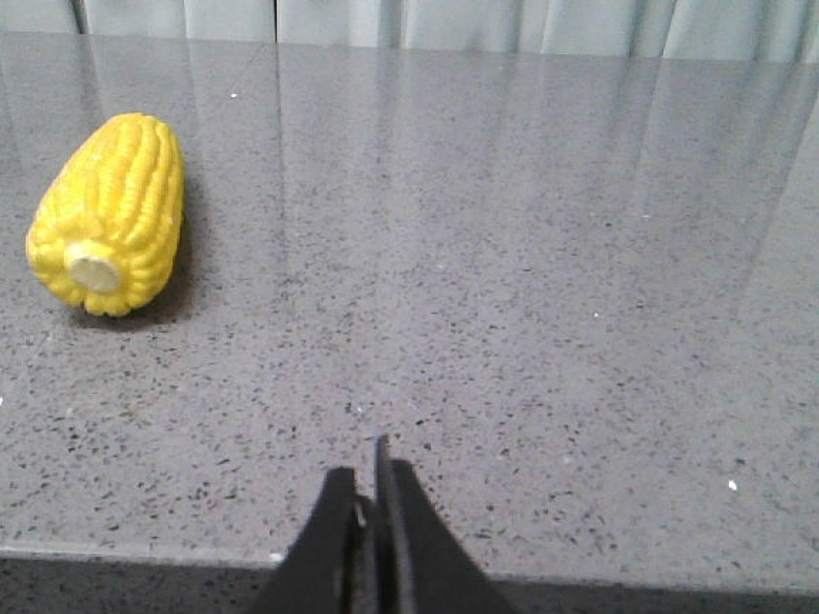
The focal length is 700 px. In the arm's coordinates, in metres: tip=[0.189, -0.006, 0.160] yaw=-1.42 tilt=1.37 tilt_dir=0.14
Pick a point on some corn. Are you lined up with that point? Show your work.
Corn: pixel (110, 213)
Spot straight below the gripper: below the picture
Gap right in the picture ≈ -0.091 m
Gap up in the picture ≈ 0.151 m
Picture right, in the arm's axes = (cos(yaw), sin(yaw)) = (cos(-1.42), sin(-1.42)) = (0.150, -0.989)
Picture up, in the arm's axes = (-sin(yaw), cos(yaw)) = (0.989, 0.150)
Move = gap right · picture right + gap up · picture up = -0.091 · (0.150, -0.989) + 0.151 · (0.989, 0.150) = (0.136, 0.113) m
Goal = tip + move = (0.189, -0.006) + (0.136, 0.113) = (0.325, 0.107) m
Length of the move = √(0.136² + 0.113²) = 0.177 m
Lined up (within 0.02 m)? 0.177 ≥ 0.02, so no
